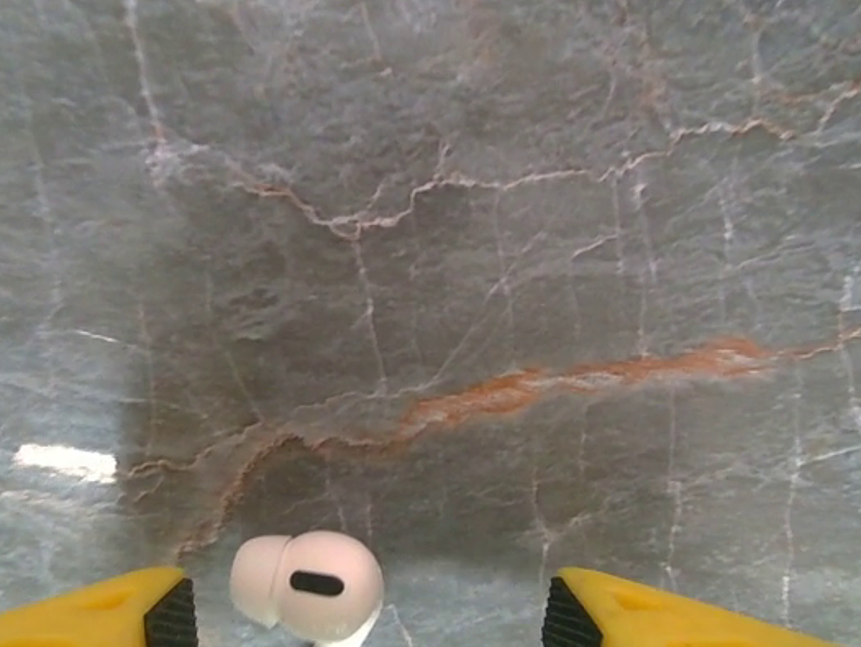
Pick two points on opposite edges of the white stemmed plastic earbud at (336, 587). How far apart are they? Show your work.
Real span ~ 1.6 cm
Edges: (282, 625), (376, 561)
Span in the image = sqrt((376 - 282)**2 + (625 - 561)**2) = 114 px
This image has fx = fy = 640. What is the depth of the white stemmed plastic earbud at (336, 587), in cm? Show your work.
Depth = focal length * real span / span in the image = 640 * 1.6 / 114 = 9.0 cm
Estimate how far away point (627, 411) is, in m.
0.094
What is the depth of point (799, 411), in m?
0.094
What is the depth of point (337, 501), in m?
0.098
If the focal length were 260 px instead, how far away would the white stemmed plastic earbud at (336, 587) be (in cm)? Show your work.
Depth = focal length * real span / span in the image = 260 * 1.6 / 114 = 3.6 cm
